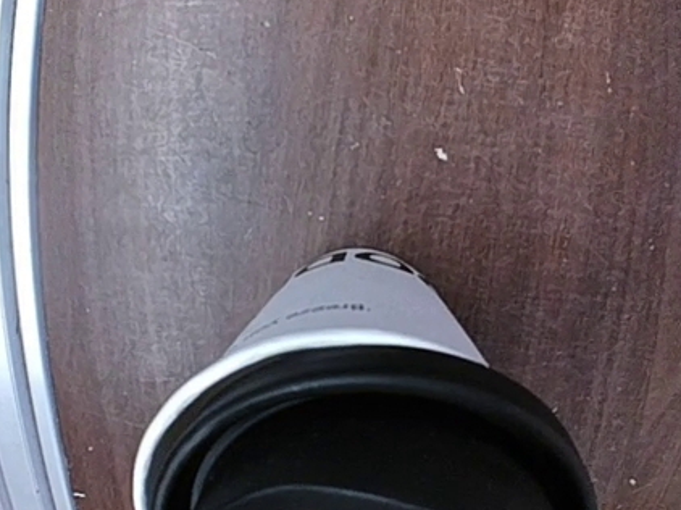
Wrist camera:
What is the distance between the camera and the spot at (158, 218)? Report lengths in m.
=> Looks like 0.196 m.
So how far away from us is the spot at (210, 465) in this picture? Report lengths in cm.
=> The camera is 8.4 cm from the spot at (210, 465).
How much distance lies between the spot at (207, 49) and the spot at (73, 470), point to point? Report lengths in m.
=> Best guess: 0.199 m.
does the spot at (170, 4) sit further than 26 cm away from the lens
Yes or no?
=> No
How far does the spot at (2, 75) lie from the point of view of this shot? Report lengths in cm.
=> It's about 18.2 cm away.
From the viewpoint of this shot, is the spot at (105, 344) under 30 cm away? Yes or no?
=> Yes
